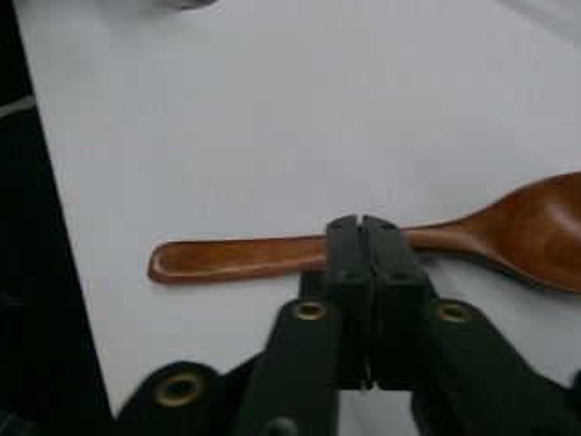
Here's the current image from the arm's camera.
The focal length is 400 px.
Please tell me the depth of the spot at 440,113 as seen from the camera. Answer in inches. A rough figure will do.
6 inches

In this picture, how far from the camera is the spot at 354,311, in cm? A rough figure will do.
7 centimetres

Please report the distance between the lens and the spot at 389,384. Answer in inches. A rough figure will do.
3 inches

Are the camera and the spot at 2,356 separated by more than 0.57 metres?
Nope

